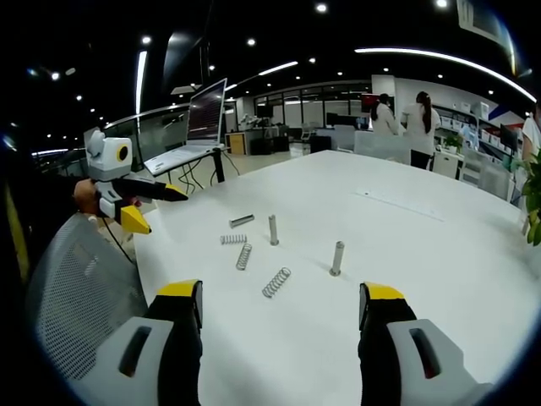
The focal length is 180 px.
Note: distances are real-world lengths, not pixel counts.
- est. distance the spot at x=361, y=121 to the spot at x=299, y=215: 5.48 m
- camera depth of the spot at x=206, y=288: 0.24 m
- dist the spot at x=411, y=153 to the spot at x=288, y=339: 1.41 m
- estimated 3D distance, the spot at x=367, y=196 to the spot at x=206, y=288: 0.47 m
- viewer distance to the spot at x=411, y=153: 1.02 m
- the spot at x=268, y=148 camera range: 5.02 m
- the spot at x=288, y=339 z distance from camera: 0.16 m
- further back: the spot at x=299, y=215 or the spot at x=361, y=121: The spot at x=361, y=121
